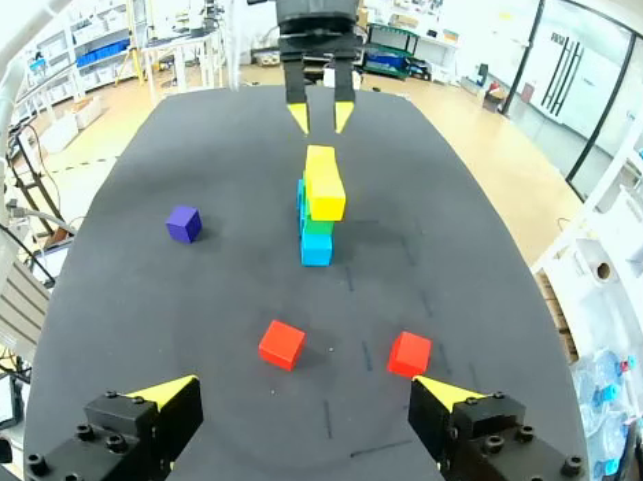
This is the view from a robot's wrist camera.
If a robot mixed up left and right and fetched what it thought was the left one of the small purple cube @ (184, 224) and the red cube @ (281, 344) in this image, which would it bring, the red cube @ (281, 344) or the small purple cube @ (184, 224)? the red cube
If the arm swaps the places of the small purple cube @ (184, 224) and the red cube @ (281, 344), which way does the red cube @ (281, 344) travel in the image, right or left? left
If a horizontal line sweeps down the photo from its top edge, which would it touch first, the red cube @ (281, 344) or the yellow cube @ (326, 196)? the yellow cube
